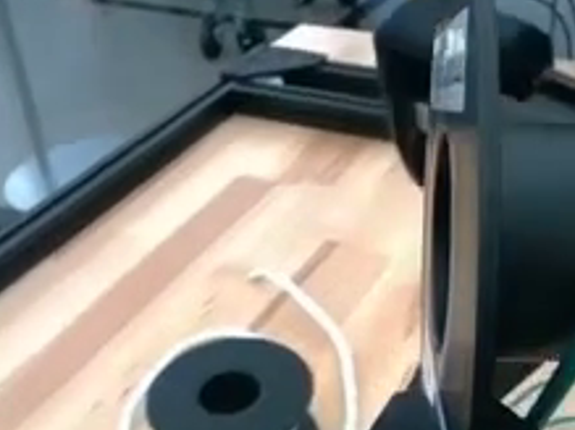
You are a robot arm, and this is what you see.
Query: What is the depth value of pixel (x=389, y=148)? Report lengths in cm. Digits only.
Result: 58
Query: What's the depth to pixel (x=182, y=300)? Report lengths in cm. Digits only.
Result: 45
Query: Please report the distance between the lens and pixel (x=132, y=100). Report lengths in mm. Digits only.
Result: 2444
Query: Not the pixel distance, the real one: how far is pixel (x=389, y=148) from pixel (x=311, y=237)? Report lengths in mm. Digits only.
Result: 116
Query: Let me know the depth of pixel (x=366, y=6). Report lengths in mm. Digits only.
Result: 2945
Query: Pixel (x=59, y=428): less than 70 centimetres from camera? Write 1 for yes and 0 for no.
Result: 1
